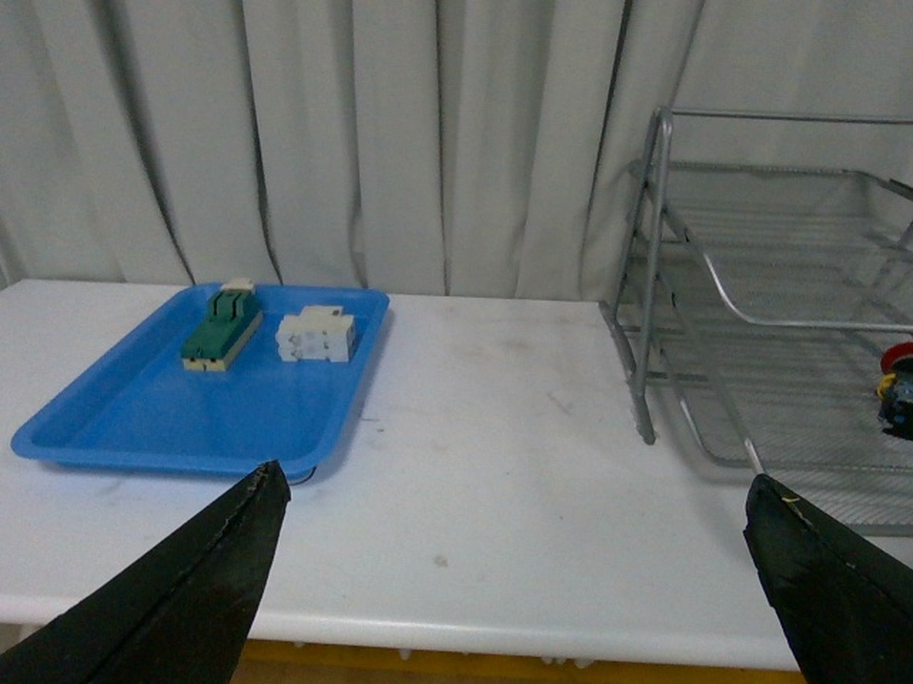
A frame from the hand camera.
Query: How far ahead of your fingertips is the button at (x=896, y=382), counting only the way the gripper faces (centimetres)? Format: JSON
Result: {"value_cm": 23.4}
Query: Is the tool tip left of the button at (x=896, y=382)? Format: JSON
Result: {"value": true}
